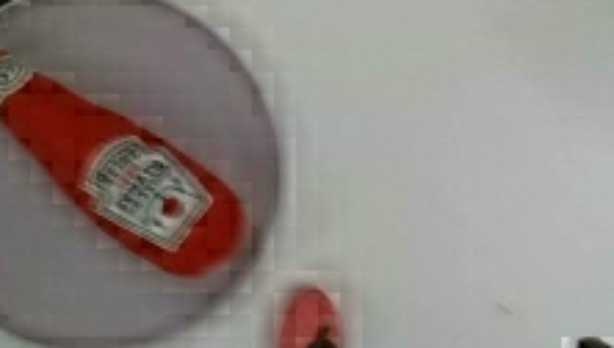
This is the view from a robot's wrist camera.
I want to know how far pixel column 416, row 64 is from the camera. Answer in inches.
~23.0 inches

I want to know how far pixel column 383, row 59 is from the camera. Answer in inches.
~23.0 inches

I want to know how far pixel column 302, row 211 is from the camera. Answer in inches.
~22.6 inches

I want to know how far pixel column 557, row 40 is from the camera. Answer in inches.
~23.2 inches

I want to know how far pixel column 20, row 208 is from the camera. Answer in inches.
~22.3 inches

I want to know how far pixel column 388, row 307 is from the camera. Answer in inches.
~22.6 inches

